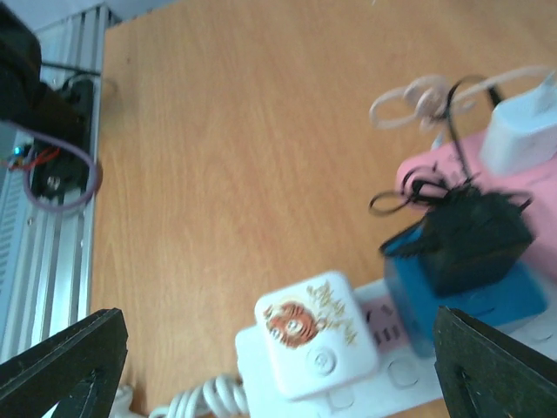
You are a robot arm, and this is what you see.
Which side should the gripper move toward to increase its distance from the white charger @ column 520, row 135?
A) right
B) left
B) left
In the frame, are the gripper jaws left or right of the pink outlet block @ column 538, row 180?
A) right
B) left
B) left
